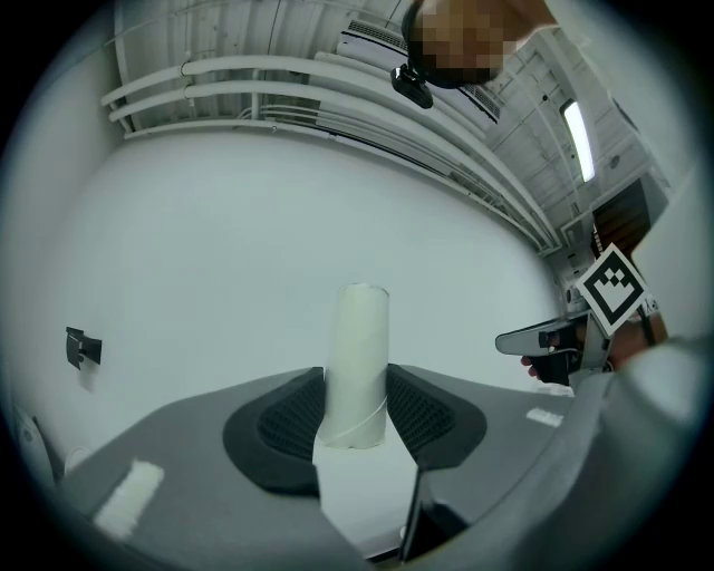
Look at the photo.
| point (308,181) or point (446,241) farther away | point (446,241) |
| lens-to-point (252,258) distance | 0.568 metres |
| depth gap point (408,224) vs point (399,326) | 0.263 metres |
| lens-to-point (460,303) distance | 0.840 metres |
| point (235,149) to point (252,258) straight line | 0.839 metres |
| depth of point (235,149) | 0.738 metres |
